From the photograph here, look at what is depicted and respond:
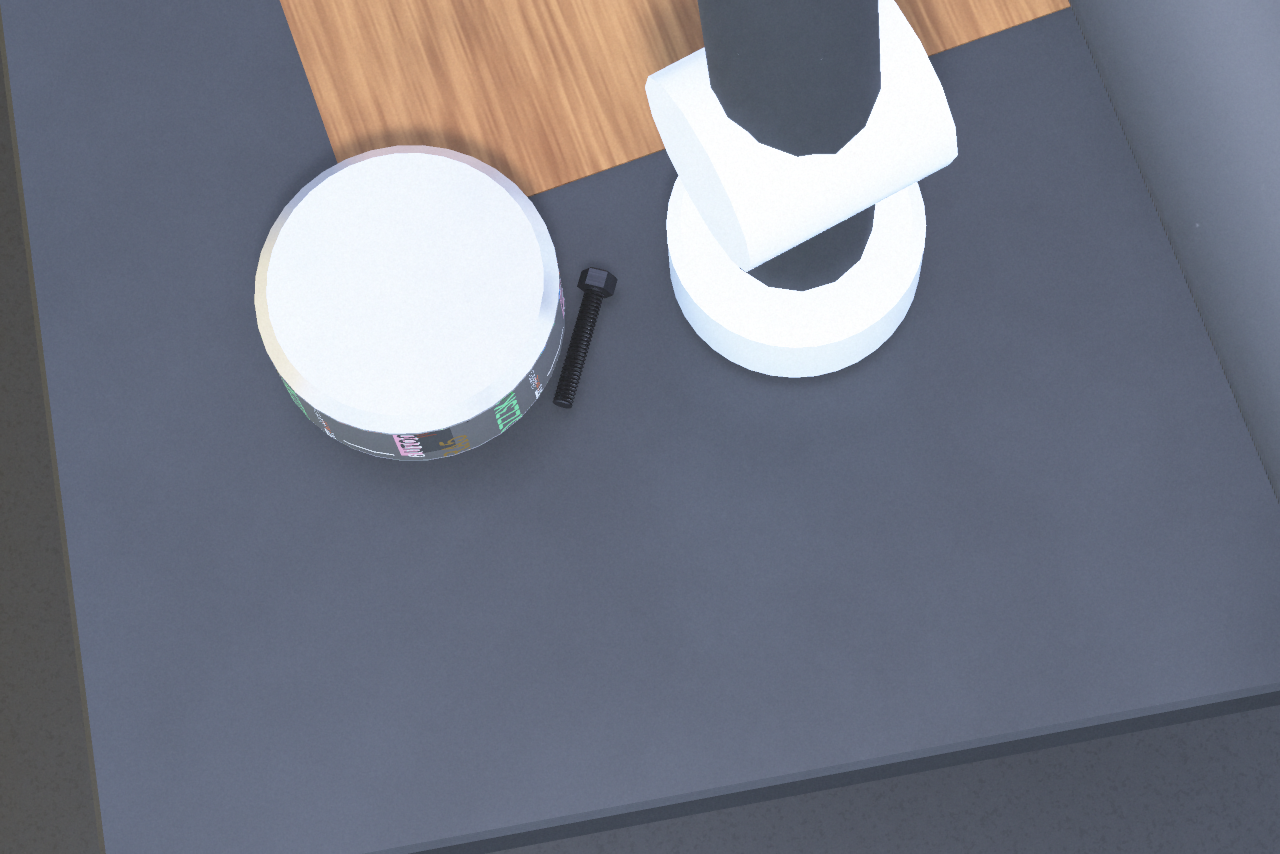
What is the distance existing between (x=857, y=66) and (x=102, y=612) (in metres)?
0.28

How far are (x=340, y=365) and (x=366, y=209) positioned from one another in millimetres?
46

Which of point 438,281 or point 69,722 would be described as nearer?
point 438,281

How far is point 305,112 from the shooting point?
2.687ft

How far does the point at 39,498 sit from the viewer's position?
1.50m

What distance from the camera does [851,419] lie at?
785 millimetres

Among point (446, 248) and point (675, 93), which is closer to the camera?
point (675, 93)

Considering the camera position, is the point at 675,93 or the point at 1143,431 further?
the point at 1143,431

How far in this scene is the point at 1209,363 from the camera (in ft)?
2.58

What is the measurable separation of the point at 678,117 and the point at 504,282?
101mm

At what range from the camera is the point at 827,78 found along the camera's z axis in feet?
2.11

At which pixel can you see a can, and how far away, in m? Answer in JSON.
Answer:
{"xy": [411, 302], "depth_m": 0.762}

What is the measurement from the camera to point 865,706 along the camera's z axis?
0.76 metres

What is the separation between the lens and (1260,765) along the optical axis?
143.2cm

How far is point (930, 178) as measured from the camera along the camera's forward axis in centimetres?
80.5

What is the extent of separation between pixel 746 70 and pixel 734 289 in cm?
12.8

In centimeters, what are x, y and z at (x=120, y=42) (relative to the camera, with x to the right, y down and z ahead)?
(-15.5, -11.5, 82.8)

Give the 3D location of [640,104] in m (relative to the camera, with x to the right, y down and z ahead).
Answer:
(0.000, -0.095, 0.815)
